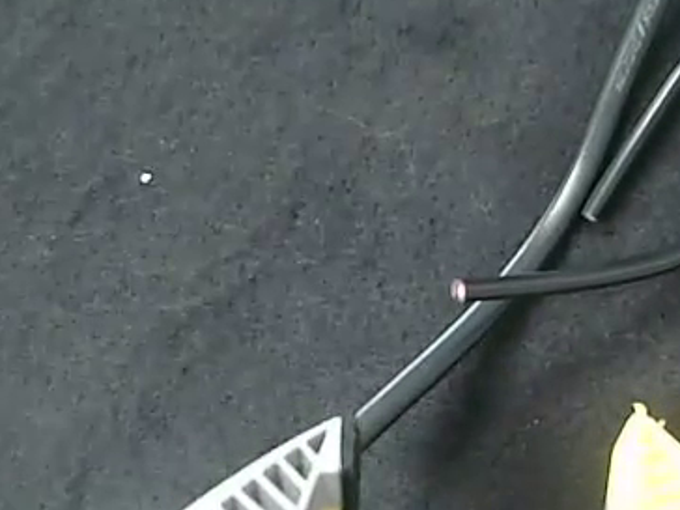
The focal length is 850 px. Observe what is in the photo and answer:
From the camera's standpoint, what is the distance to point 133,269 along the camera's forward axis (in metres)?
0.17

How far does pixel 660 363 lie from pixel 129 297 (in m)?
0.10

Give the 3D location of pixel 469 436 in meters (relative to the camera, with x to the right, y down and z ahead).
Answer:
(0.022, 0.030, 0.140)

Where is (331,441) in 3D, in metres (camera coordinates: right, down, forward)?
(-0.001, 0.026, 0.115)

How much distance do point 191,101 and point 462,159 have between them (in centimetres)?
5.6

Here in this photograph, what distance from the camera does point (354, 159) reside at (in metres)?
0.16

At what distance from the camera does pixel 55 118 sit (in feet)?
0.59

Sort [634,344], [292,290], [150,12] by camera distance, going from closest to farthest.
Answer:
[634,344]
[292,290]
[150,12]

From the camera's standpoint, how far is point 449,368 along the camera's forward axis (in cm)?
14.3

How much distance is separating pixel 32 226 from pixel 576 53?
0.11 metres

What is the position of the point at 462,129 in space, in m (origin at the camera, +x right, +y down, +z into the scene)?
(0.022, -0.022, 0.151)

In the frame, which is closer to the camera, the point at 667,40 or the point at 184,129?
the point at 667,40

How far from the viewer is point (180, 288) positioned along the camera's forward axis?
16.3 centimetres

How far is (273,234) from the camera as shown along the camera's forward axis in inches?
6.27

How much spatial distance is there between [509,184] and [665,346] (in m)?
0.04

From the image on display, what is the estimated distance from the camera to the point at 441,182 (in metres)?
0.15

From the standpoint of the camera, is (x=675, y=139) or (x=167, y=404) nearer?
(x=675, y=139)

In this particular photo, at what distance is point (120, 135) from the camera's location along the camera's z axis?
0.17 metres

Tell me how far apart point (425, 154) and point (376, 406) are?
46mm

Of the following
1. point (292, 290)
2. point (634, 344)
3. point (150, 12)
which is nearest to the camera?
point (634, 344)

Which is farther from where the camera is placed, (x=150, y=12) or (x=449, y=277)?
(x=150, y=12)

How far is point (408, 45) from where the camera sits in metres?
0.16

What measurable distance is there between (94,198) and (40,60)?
1.31 inches
